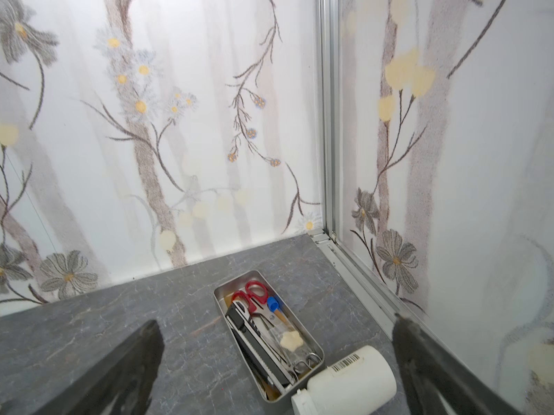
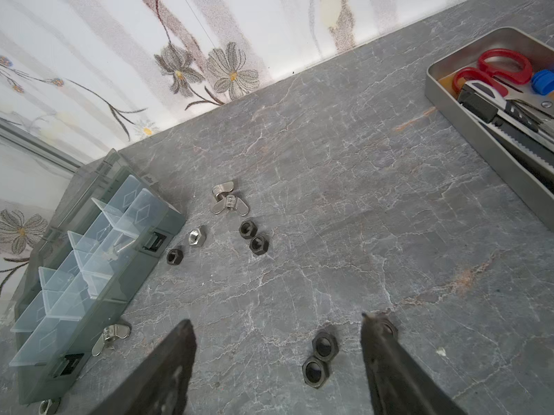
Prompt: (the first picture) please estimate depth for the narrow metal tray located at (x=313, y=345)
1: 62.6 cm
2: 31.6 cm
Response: 2

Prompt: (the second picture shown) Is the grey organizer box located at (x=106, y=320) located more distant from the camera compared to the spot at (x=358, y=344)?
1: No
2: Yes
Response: 2

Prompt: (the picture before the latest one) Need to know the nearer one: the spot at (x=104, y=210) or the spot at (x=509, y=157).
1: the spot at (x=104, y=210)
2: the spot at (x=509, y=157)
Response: 2

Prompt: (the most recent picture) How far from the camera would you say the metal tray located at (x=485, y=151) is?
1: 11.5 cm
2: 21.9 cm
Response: 2

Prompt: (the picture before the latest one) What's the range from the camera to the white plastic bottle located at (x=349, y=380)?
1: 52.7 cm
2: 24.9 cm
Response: 2

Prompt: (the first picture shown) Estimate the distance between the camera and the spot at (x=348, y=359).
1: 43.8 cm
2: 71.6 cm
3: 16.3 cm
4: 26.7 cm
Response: 4

